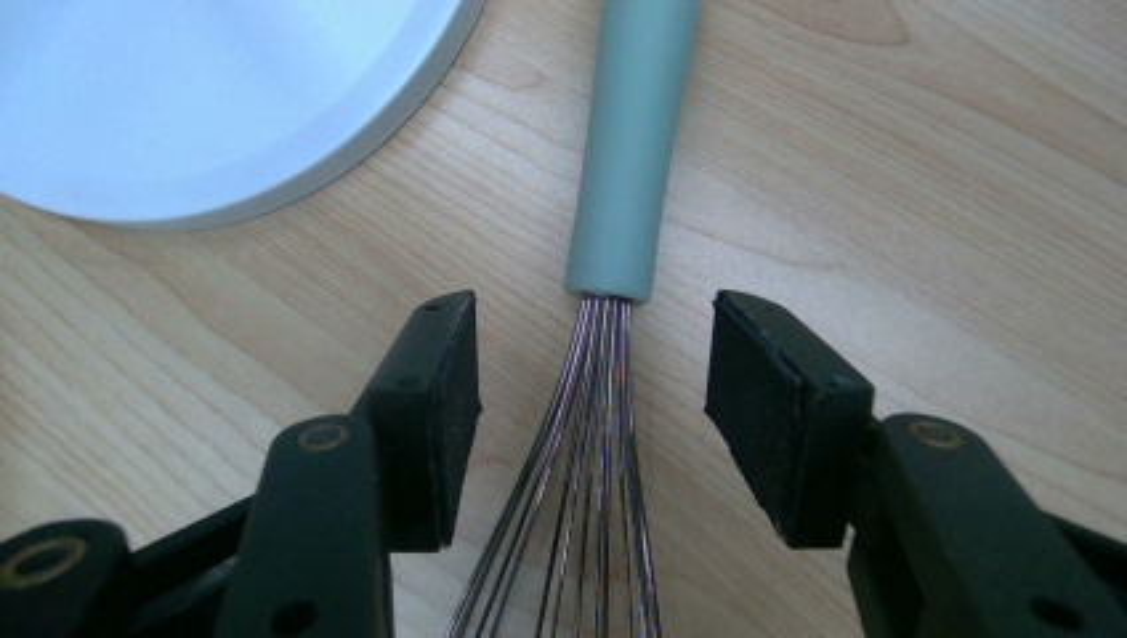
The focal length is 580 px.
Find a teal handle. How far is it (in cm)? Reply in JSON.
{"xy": [647, 27], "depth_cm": 13.9}
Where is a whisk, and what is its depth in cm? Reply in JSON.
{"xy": [562, 580], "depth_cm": 15.9}
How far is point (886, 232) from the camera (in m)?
0.16
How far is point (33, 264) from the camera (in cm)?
17.8
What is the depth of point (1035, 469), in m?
0.15
